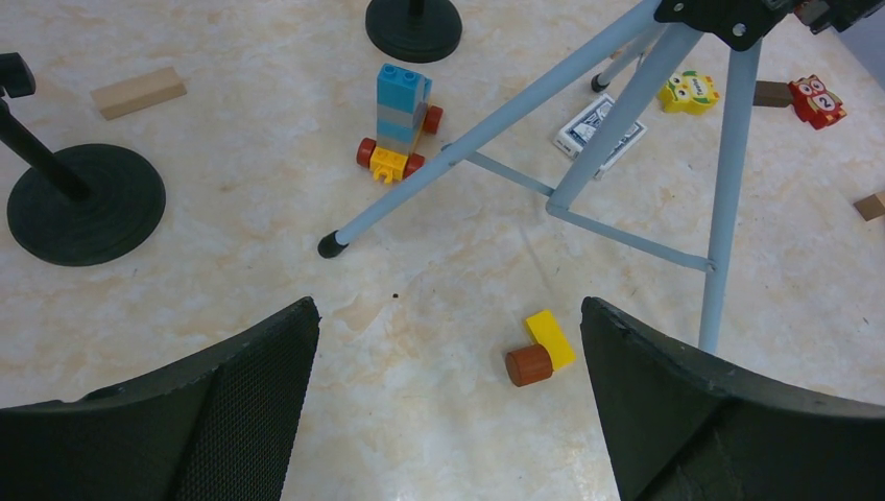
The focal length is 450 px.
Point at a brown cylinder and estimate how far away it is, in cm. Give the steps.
Location: (537, 355)
Endpoints: (507, 372), (550, 357)
Size in pixels = sqrt((550 - 507)**2 + (372 - 357)**2) = 46 px
Real size ~ 3.7 cm
Distance = focal length * real size / size in pixels = 450 * 3.7 / 46 = 36.2 cm
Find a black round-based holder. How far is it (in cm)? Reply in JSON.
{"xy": [86, 205], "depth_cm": 36.3}
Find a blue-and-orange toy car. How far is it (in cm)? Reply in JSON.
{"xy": [400, 120], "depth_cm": 38.1}
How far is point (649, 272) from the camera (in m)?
0.446
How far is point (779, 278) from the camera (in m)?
0.467
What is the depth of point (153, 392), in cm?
7.2
